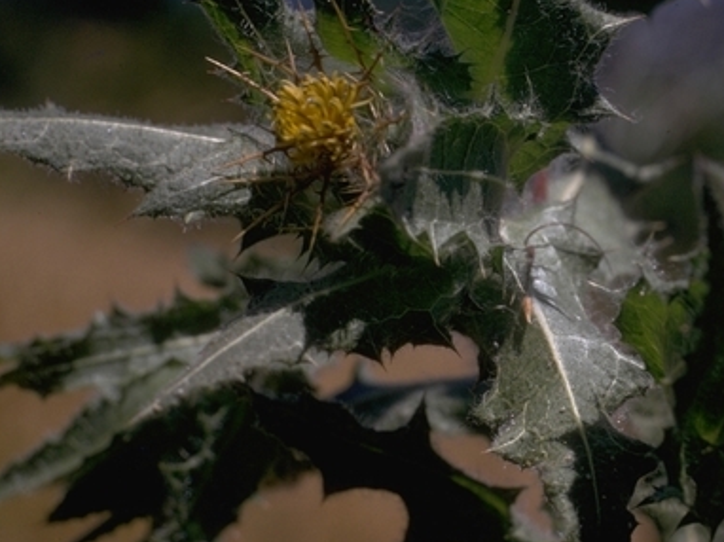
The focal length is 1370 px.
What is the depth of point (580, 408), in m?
0.200
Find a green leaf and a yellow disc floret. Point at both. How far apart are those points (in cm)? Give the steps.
Green leaf: at (567, 402), depth ≈ 20.1 cm
Yellow disc floret: at (319, 122), depth ≈ 20.2 cm
Gap across the image ≈ 5.5 cm
Depth gap = 20.2 − 20.1 = 0.1 cm
Total distance = √(gap across the image² + depth gap²) = √(5.5² + 0.1²) = 5.5 cm
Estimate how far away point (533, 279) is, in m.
0.218
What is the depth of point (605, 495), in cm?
18.9
